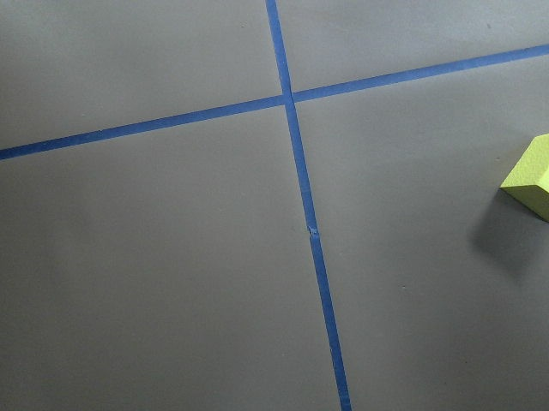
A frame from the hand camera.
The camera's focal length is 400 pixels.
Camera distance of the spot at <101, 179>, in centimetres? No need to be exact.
It's roughly 40 centimetres from the lens.
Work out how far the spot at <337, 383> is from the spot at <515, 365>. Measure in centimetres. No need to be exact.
Somewhere around 18 centimetres.
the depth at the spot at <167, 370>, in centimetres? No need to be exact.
Approximately 40 centimetres.
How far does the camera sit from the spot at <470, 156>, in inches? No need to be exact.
Its depth is about 15 inches.
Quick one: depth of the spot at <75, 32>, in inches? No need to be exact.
Estimated at 16 inches.
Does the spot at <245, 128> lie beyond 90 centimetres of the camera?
no
